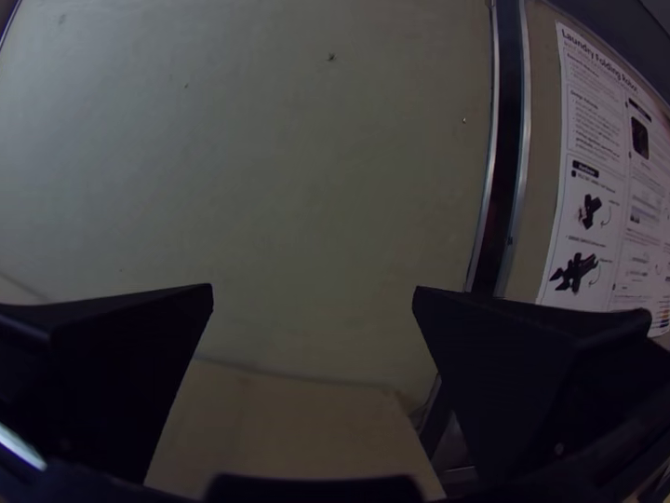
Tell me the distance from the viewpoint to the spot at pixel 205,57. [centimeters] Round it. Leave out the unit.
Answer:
54
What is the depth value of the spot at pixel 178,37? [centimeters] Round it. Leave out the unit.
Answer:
52
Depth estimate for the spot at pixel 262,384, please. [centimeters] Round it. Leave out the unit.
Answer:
59
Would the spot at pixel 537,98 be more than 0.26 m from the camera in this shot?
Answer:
yes
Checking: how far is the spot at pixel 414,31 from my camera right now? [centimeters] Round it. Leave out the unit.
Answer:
57
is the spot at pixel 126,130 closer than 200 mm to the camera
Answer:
no
